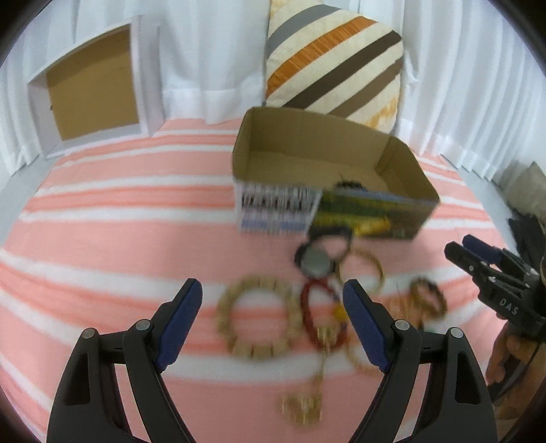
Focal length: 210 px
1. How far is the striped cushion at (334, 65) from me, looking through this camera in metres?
0.355 m
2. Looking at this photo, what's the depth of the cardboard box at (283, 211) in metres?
0.223 m
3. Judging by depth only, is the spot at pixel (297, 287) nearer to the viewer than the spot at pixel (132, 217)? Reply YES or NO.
YES
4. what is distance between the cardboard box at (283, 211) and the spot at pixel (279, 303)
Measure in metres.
0.095 m
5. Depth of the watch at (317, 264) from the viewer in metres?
0.226 m
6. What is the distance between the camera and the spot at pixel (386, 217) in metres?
0.229 m
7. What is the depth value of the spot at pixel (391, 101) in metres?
0.413 m
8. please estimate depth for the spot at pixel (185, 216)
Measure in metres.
0.259 m
